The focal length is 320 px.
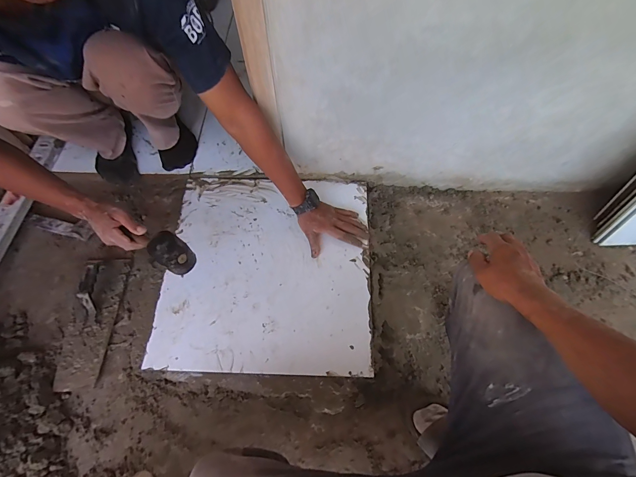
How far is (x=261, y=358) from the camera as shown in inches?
27.20

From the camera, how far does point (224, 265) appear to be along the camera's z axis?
0.783 m

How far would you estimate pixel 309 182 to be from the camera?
2.895 feet

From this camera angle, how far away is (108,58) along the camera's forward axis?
0.521 meters

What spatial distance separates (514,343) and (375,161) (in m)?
0.531

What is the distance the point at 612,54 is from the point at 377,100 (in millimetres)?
403

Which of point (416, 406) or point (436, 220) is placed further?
point (436, 220)

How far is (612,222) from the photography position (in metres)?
0.816

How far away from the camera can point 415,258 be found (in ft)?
2.693

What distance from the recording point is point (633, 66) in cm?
58.1

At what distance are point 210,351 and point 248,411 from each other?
0.496ft

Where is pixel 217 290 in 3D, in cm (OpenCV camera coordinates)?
(-24.1, 12.3, 75.5)

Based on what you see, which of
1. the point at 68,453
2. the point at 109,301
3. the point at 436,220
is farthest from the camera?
the point at 436,220

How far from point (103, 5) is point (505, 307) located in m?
0.741

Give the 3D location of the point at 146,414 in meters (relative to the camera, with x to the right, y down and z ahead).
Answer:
(-0.366, 0.377, 0.675)

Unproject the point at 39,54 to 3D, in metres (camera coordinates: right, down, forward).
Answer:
(-0.471, -0.312, 0.533)

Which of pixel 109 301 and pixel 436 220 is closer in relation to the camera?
pixel 109 301

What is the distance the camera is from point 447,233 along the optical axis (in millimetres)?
861

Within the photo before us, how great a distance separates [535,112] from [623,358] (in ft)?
1.852

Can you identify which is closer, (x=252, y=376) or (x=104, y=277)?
(x=252, y=376)

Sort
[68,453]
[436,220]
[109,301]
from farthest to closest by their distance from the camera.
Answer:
[436,220]
[109,301]
[68,453]

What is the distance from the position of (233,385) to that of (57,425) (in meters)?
0.363

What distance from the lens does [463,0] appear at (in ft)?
1.597
